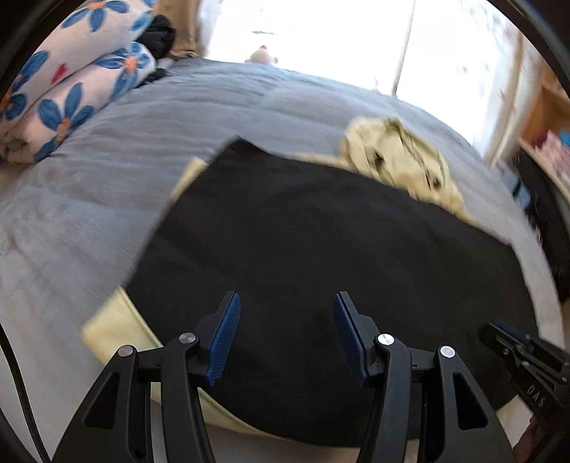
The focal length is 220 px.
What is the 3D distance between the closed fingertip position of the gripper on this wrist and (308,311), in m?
0.033

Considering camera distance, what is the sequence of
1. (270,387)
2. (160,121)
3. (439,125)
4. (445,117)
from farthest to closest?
(445,117) → (439,125) → (160,121) → (270,387)

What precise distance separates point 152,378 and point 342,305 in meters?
0.093

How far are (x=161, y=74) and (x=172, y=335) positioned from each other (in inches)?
38.51

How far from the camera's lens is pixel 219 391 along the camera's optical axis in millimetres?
111

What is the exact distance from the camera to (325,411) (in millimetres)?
110

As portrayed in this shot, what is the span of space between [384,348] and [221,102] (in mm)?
531

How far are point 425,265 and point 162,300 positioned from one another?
244 mm

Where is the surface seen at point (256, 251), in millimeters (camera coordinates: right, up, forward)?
(-23, -8, 180)

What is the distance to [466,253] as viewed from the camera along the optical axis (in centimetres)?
21.6

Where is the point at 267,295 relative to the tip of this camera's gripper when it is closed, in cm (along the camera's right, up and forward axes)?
(-1.2, -0.5, 2.7)

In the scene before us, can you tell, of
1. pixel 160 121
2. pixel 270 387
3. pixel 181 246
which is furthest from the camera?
pixel 160 121

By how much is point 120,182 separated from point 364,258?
0.311 metres

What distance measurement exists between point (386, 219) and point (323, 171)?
0.097m

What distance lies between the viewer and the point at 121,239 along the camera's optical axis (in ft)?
0.577

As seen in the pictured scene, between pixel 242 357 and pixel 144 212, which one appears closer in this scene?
pixel 242 357

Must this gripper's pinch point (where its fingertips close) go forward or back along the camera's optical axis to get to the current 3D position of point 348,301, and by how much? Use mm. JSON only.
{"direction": "back", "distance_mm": 25}

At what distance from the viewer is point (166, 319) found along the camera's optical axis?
13.1cm

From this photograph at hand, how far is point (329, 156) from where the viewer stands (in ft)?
1.063

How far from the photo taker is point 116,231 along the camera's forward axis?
18.0 cm

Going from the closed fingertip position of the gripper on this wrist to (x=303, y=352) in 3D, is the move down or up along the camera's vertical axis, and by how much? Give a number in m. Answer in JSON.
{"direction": "down", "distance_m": 0.040}

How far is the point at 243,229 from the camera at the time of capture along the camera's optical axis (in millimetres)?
192

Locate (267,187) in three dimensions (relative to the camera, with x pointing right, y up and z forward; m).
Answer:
(-0.018, 0.059, 0.230)

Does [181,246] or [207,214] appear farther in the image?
[207,214]

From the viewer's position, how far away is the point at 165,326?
0.128 meters

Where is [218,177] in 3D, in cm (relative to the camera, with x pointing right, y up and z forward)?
(-7.4, 7.2, 23.0)

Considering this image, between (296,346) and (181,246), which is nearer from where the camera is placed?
(296,346)
